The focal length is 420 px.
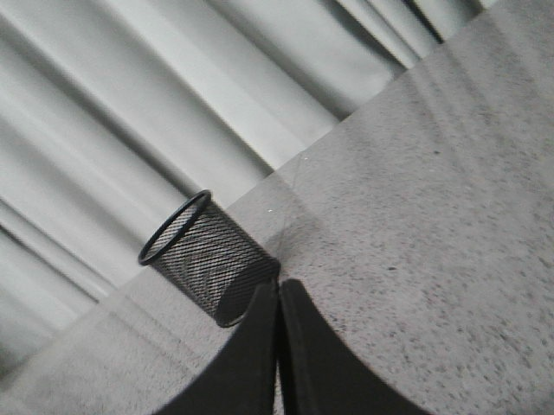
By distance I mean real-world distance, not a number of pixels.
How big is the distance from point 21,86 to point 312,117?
44.6 centimetres

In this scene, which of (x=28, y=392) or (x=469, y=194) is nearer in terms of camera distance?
(x=469, y=194)

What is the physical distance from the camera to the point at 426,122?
1.321 feet

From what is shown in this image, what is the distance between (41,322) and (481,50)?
1.00m

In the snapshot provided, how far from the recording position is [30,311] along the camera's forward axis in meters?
0.94

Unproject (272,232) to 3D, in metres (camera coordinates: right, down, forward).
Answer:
(-0.009, 0.038, 0.481)

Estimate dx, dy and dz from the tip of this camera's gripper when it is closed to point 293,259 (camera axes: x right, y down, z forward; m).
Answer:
(0.011, 0.025, 0.272)

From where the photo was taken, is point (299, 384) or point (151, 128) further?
point (151, 128)

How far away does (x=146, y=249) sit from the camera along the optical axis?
15.51 inches

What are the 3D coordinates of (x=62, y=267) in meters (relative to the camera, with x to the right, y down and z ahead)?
(-0.432, 0.137, 0.848)

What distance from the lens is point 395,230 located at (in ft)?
1.00

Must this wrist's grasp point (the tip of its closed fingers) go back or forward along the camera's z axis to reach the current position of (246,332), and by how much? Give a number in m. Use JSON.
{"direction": "back", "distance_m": 0.032}

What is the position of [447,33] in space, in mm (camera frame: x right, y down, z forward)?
(216, -213, 552)

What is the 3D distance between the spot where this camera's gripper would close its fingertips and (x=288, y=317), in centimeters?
2.7

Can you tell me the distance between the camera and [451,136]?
348 millimetres

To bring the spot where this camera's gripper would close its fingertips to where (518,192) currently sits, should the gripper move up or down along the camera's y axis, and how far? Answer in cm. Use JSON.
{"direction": "up", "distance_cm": 3.5}

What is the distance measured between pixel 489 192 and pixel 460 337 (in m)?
0.10

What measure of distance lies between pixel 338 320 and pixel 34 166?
0.68m

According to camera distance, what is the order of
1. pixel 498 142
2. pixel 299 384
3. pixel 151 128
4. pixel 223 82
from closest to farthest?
pixel 299 384 → pixel 498 142 → pixel 223 82 → pixel 151 128

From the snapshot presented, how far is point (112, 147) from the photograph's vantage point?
27.50 inches

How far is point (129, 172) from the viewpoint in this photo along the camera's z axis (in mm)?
707

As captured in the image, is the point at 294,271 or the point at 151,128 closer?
the point at 294,271

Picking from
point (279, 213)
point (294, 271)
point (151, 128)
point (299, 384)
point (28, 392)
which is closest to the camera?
point (299, 384)

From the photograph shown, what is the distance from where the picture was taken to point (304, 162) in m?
0.58

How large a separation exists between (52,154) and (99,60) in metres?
0.23

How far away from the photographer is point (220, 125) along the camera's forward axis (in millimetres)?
684

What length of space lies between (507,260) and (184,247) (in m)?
0.23
